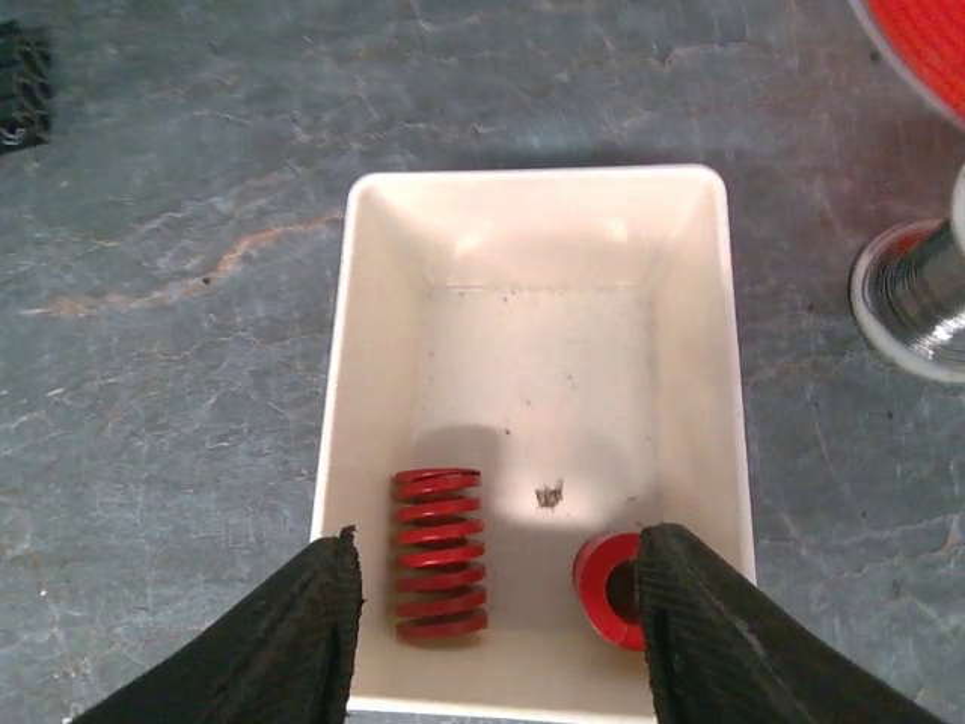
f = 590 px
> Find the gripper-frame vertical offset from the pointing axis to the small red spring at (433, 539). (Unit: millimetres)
60 mm down
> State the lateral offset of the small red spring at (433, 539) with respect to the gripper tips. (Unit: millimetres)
16 mm left
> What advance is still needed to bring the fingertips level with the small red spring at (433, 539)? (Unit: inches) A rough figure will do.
3 in
